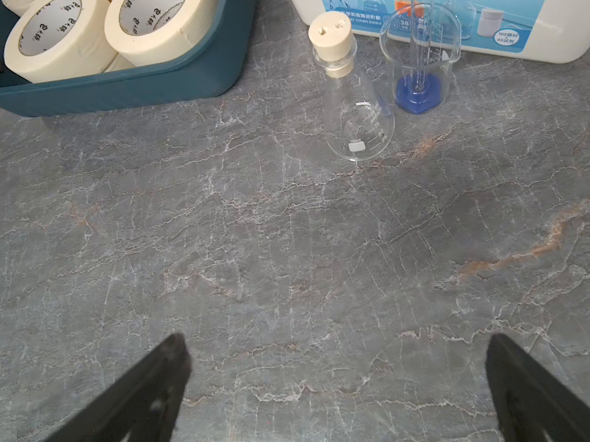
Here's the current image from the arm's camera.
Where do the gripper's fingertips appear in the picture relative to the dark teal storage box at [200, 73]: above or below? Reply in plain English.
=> The gripper's fingertips appear below the dark teal storage box at [200, 73] in the picture.
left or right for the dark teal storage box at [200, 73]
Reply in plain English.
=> Going by the photo, left.
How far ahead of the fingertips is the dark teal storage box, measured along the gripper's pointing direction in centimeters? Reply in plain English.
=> 24.8cm forward.
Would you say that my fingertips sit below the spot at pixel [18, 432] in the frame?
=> No.
